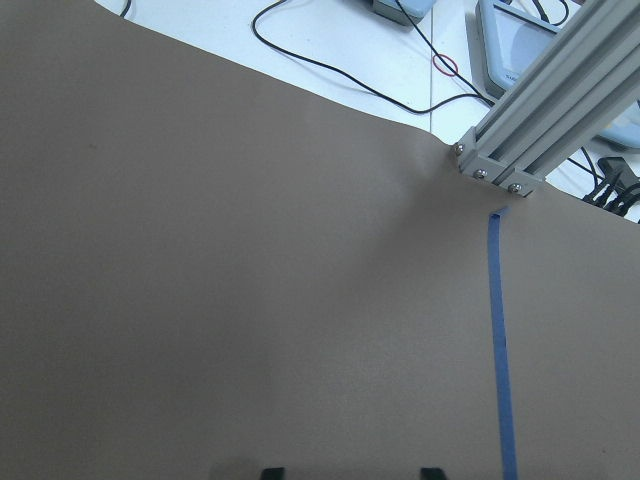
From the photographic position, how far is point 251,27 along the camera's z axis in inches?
21.31

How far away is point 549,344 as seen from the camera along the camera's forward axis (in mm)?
317

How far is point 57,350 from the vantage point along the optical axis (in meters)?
0.212

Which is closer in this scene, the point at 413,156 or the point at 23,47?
the point at 23,47

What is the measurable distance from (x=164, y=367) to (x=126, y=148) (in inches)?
5.28

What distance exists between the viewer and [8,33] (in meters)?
0.289

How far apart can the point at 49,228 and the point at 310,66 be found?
1.268ft

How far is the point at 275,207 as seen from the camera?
29.4 centimetres

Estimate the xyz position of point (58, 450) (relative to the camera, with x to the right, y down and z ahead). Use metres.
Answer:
(-0.109, 0.087, 0.193)

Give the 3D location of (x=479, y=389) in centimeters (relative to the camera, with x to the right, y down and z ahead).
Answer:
(9.6, 8.8, 28.0)

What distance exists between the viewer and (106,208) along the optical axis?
25.4 centimetres

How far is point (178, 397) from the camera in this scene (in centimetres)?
22.0

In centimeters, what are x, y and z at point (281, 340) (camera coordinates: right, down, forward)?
(-2.1, 5.3, 25.1)

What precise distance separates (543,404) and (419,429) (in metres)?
0.093

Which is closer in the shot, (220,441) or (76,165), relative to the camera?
(220,441)

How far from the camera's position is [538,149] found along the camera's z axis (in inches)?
13.34

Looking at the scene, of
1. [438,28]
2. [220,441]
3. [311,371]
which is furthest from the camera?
[438,28]

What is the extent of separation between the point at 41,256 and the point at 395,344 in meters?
0.195

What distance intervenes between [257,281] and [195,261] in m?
0.036

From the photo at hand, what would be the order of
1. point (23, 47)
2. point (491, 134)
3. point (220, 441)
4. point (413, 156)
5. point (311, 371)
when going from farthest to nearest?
point (413, 156)
point (491, 134)
point (23, 47)
point (311, 371)
point (220, 441)

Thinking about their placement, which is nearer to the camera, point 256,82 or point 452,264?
point 452,264

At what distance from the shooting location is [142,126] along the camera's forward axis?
0.289m

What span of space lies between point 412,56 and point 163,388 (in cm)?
55.9
